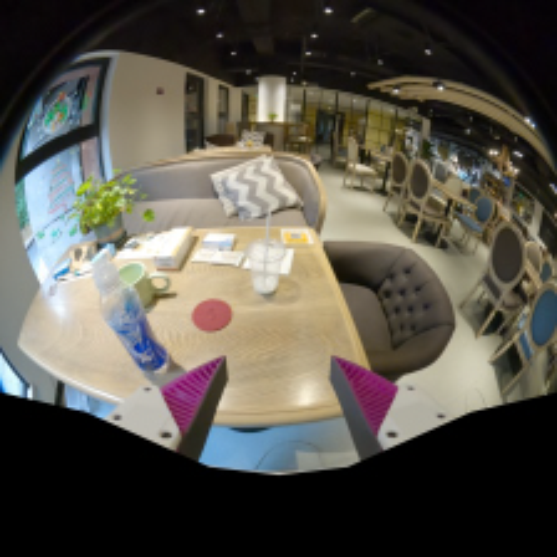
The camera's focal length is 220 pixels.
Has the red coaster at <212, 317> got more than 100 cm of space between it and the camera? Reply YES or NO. NO
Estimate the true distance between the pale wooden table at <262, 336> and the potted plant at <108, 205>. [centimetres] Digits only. 65.2
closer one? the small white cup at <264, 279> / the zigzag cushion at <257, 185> small white cup
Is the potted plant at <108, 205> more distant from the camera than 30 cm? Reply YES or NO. YES
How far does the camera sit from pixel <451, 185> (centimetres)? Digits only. 180.2
